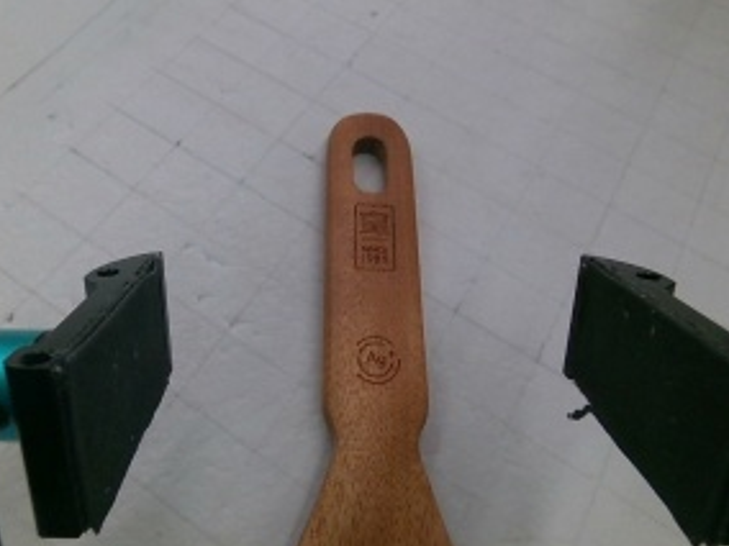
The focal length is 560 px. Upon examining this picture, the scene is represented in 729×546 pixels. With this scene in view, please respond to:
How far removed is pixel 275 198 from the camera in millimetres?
161

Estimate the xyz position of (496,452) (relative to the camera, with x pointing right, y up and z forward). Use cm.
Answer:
(3.2, -4.4, 14.0)

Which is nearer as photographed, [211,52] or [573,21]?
[211,52]

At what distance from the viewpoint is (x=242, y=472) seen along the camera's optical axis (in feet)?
0.419

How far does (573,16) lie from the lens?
0.707 ft

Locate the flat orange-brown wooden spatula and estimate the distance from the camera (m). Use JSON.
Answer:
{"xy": [376, 339], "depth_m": 0.139}

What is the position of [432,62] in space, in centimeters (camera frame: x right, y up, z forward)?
(2.3, 7.3, 19.4)

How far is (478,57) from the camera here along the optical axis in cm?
19.8

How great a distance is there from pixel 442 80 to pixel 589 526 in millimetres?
139

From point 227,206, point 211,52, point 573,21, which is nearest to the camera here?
point 227,206

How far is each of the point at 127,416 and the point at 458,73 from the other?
0.160 meters

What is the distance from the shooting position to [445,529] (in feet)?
0.408

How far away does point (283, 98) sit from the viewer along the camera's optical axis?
17.7 cm

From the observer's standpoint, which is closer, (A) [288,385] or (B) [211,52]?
(A) [288,385]

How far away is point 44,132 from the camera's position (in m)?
0.158

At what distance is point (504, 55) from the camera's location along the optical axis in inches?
7.91

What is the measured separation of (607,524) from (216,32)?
185 millimetres

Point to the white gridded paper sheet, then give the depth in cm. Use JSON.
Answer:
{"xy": [589, 108], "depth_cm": 19.5}

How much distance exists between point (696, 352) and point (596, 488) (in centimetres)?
7.8
